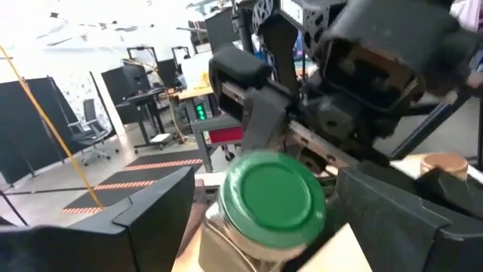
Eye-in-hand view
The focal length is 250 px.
Operator: How far off are the gripper fingertips from the green-lidded jar?
A: 24 millimeters B: 96 millimeters C: 48 millimeters D: 12 millimeters
Robot: D
